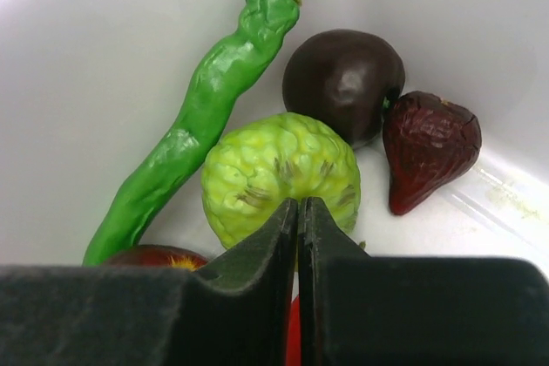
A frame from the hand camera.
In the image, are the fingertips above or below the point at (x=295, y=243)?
above
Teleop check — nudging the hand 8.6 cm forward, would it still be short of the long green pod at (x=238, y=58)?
no
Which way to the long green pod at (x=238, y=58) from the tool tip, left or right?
left
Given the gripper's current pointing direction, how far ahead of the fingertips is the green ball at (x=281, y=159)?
11 mm
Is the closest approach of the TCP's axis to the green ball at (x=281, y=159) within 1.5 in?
yes
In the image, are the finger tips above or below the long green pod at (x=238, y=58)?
below
